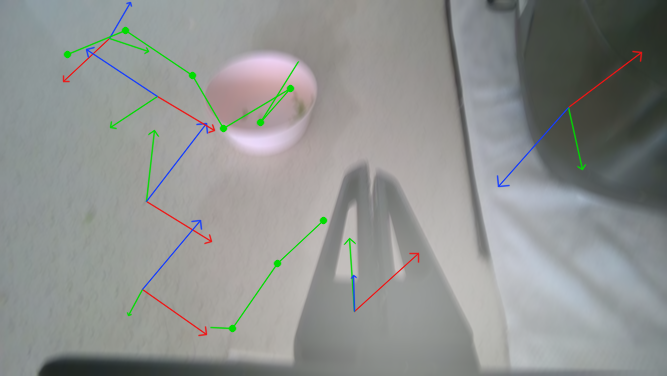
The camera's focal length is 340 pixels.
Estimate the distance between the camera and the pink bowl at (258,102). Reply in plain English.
About 40.7 cm from the camera.

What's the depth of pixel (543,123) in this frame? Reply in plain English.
It's about 29.2 cm away.

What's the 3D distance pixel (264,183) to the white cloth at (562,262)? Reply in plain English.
29.1 cm

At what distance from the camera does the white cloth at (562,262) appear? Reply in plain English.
The camera is 30.4 cm from the white cloth at (562,262).

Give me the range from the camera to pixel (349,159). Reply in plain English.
Estimated at 36.7 cm.

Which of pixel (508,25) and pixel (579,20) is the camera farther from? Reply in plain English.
I'd go with pixel (508,25).

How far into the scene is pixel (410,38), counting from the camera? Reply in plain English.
Roughly 46.6 cm.

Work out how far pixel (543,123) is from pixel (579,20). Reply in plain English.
Approximately 8.0 cm.

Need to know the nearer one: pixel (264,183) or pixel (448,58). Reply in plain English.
That's pixel (264,183).

